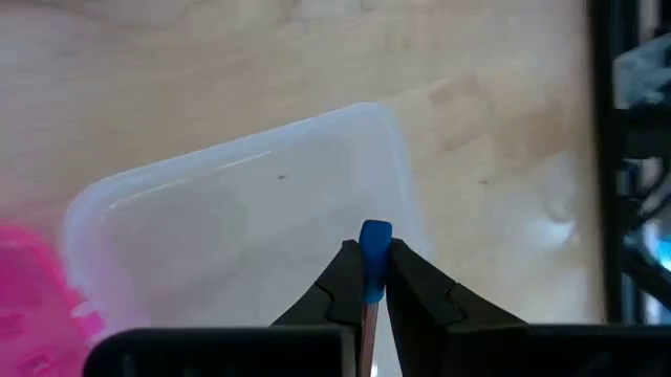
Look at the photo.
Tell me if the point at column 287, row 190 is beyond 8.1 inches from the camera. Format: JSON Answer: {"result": false}
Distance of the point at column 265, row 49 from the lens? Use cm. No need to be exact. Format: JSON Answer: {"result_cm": 15}
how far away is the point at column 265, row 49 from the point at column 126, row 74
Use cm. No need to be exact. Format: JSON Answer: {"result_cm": 5}
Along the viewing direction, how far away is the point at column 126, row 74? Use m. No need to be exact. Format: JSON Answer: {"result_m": 0.12}
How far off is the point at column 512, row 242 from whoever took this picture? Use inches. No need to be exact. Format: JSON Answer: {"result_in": 10}
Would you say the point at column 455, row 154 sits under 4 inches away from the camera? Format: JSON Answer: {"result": false}
